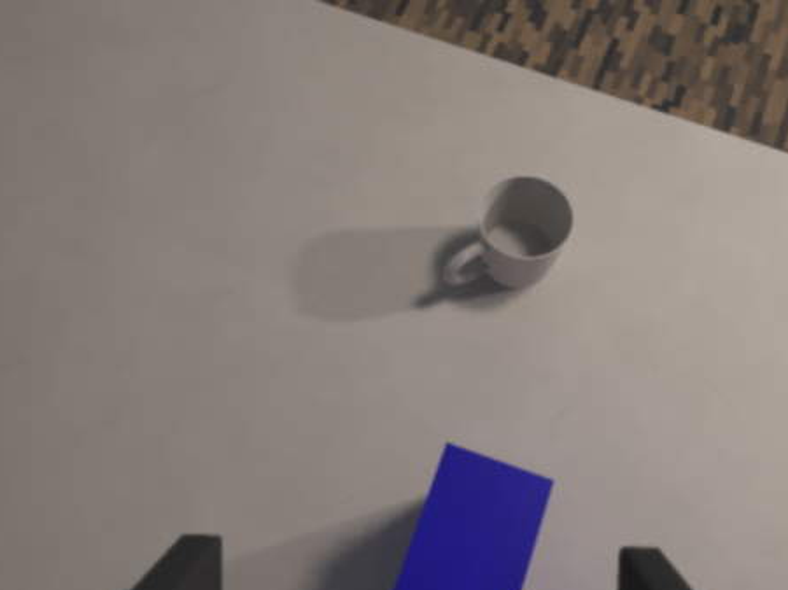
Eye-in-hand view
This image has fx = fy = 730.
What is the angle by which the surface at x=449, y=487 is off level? 0°.
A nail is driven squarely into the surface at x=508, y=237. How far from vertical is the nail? 0°.
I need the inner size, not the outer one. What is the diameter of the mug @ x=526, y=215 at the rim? 6.9 cm.
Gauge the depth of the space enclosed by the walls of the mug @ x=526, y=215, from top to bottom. 5.8 cm.
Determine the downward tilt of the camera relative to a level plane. 66°.
